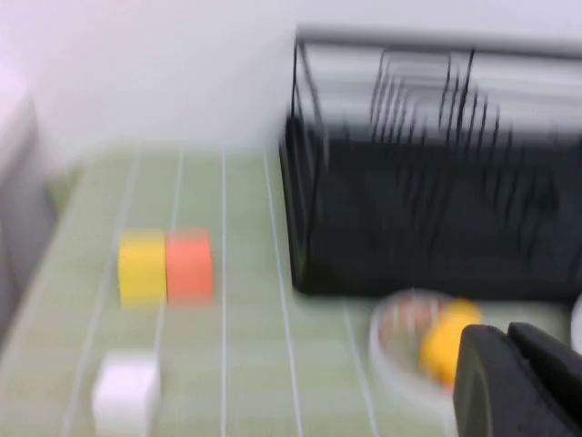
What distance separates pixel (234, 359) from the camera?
41.8 centimeters from the camera.
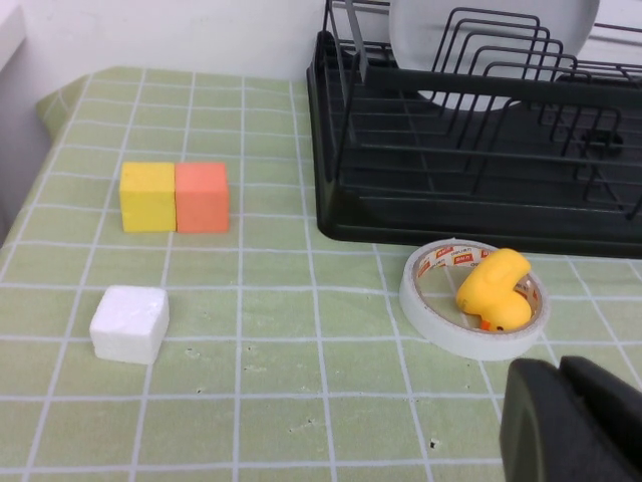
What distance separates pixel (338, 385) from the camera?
36.0 centimeters from the camera.
